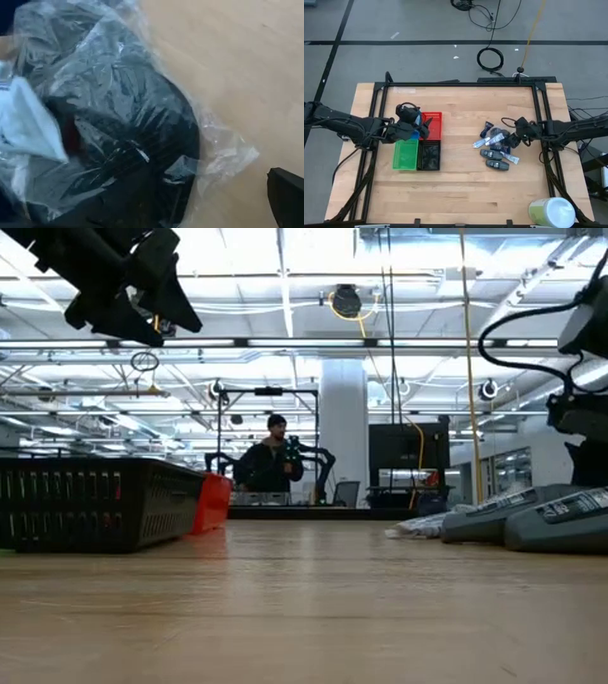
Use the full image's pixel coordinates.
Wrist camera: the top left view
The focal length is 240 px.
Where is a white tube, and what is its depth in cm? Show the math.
Position in the image: (4, 111)
Opposite edges: (3, 150), (16, 77)
Apparent size = sqrt((16 - 3)**2 + (150 - 77)**2) = 74 px
True size ~ 3.6 cm
Distance = focal length * true size / apparent size = 240 * 3.6 / 74 = 11.7 cm
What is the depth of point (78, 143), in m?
0.115
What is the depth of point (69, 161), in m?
0.114
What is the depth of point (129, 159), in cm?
11.3
